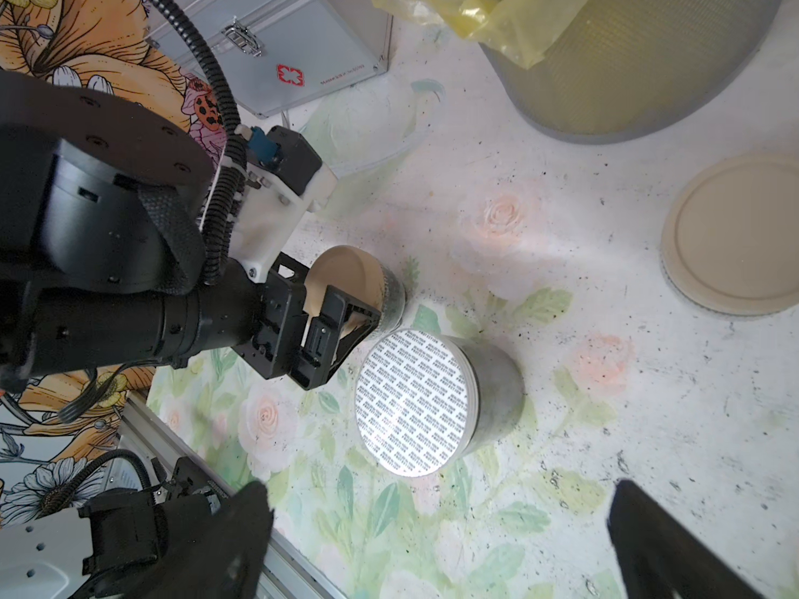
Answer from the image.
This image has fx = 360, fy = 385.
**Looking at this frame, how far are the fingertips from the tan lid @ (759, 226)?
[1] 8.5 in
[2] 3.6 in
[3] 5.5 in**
[1]

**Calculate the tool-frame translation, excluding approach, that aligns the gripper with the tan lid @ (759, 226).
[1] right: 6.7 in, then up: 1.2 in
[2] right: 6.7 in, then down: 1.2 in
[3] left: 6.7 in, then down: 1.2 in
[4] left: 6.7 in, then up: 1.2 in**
[1]

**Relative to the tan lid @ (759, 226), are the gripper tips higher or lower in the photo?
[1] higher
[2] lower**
[2]

